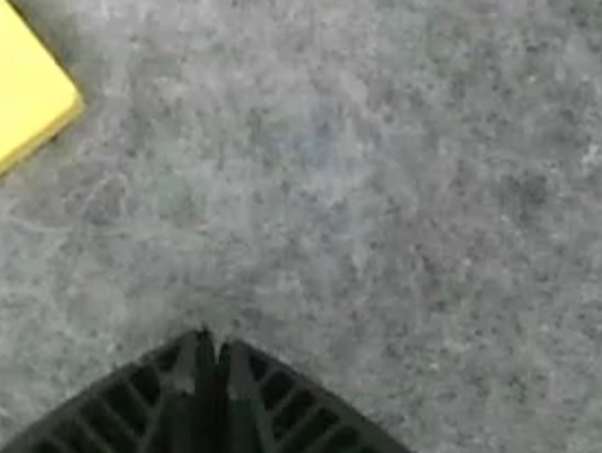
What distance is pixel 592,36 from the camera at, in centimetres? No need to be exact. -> ~14 centimetres
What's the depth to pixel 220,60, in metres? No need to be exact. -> ~0.14 metres
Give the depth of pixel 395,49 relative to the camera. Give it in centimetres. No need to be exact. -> ~14 centimetres
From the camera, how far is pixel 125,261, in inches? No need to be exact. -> ~5 inches
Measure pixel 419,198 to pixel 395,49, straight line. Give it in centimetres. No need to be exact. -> ~2 centimetres
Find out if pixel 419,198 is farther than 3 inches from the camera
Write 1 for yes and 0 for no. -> 1
